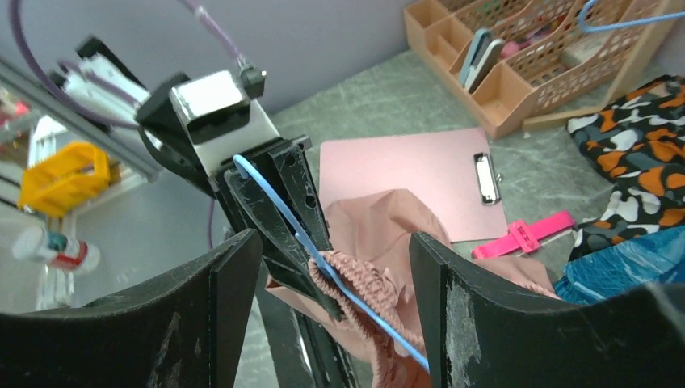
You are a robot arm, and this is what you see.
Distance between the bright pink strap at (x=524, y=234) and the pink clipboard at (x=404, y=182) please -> Around 212 mm
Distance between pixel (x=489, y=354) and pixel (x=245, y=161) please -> Around 193 mm
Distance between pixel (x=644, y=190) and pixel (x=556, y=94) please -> Around 235 mm
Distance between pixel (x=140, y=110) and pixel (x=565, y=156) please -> Around 619 mm
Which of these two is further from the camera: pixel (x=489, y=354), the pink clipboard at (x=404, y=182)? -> The pink clipboard at (x=404, y=182)
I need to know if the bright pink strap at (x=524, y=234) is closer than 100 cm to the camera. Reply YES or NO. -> YES
